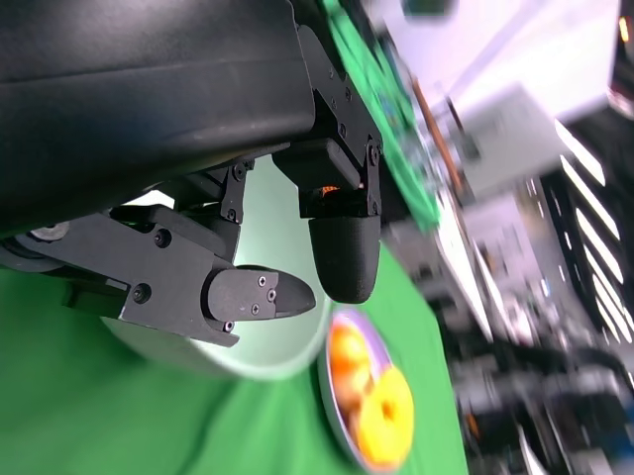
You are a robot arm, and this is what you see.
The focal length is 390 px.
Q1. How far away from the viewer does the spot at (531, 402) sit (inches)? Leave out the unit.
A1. 114.3

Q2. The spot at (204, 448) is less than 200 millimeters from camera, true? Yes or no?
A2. no

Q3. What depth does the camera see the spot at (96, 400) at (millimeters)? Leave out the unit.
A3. 226

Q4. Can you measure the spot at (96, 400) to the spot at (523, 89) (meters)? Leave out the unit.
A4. 1.806

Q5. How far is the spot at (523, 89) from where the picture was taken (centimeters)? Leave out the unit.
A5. 158.1

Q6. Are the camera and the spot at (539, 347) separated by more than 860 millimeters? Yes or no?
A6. yes

